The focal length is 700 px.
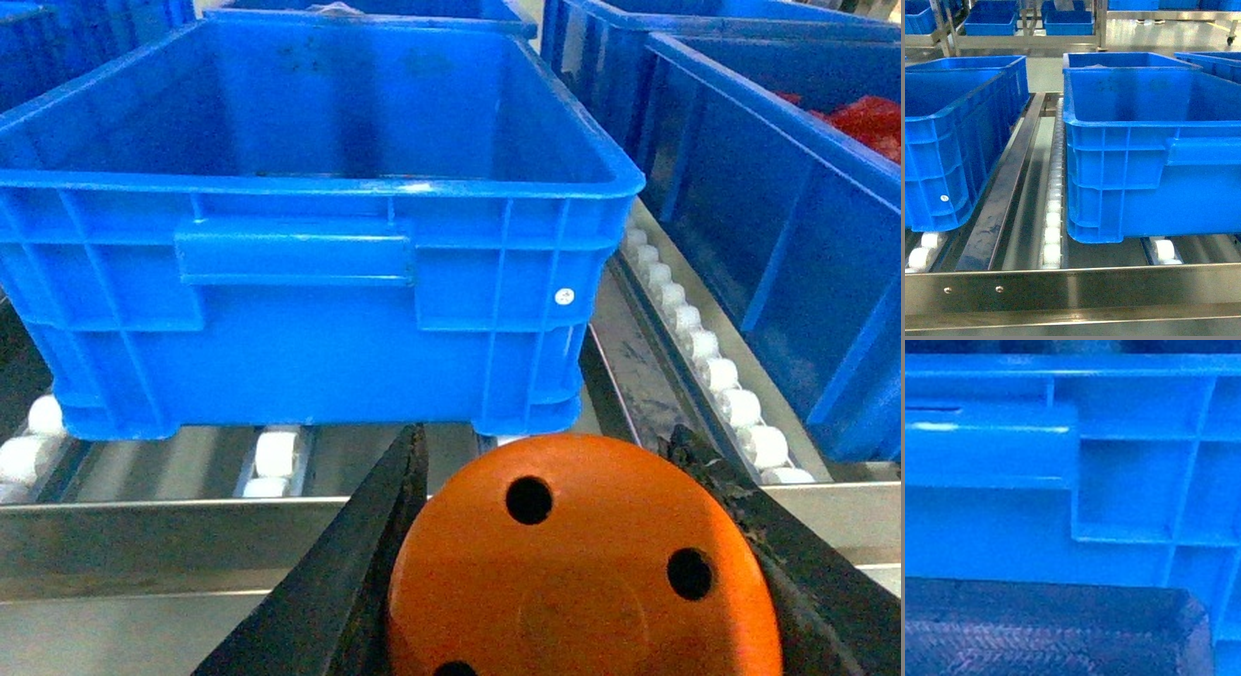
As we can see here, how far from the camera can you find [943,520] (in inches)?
10.84

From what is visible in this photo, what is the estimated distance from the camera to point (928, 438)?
0.773 ft

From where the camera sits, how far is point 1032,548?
28.8 cm

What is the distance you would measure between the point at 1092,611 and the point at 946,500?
8.05 inches

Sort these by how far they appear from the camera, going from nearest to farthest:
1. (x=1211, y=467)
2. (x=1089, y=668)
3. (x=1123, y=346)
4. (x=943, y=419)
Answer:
(x=1089, y=668) → (x=943, y=419) → (x=1211, y=467) → (x=1123, y=346)

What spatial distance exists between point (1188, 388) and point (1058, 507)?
67 mm

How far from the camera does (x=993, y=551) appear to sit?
287 millimetres

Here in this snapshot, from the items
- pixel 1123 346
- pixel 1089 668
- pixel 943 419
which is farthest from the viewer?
pixel 1123 346

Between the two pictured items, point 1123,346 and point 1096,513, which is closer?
point 1096,513

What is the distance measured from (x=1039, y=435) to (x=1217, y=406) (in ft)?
0.207

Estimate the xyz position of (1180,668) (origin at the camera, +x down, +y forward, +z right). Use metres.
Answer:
(0.016, 0.070, 0.010)

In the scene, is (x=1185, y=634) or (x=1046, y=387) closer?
(x=1185, y=634)

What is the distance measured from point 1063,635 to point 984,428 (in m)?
0.174

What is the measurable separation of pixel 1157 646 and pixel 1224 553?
0.233 meters

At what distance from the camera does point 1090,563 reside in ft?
0.971

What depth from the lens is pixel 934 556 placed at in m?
0.288

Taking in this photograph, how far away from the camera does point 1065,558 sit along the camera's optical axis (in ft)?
0.962

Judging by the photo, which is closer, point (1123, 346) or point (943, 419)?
point (943, 419)

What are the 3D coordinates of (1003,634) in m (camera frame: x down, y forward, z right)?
(0.012, 0.067, -0.007)

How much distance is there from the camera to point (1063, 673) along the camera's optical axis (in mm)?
67

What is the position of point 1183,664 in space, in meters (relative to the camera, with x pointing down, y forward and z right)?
(0.015, 0.071, 0.010)

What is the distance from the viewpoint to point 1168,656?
2.75 inches

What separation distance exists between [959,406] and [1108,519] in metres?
0.079
